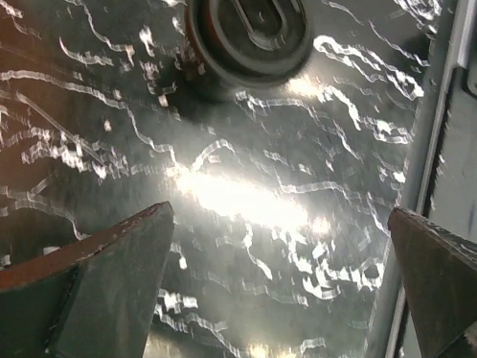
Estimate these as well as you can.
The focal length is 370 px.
- How far is the small round black disposable cup at (228, 55) in front of your fingers, counting only the gripper's forward direction in cm? No need to be exact. Tell me briefly.
- Roughly 11 centimetres.
- Lateral offset, tool tip to the small round black disposable cup at (228, 55) in cm? No need to be exact. Tell me briefly.
- 4 centimetres left, more or less.
